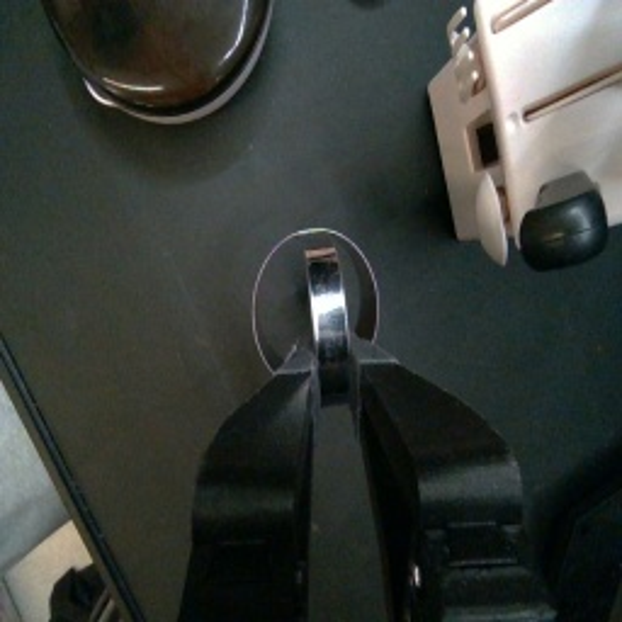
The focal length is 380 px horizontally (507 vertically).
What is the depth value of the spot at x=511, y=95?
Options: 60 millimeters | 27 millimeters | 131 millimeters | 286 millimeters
131 millimeters

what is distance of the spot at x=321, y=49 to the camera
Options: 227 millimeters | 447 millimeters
227 millimeters

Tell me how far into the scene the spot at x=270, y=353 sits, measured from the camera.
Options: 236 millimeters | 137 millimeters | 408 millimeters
236 millimeters

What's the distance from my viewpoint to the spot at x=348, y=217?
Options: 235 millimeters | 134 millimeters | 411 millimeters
235 millimeters

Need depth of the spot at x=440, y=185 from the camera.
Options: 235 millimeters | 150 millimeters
235 millimeters

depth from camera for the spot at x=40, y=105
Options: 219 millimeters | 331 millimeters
219 millimeters

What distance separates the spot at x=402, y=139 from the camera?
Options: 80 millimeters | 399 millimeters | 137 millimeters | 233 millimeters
233 millimeters

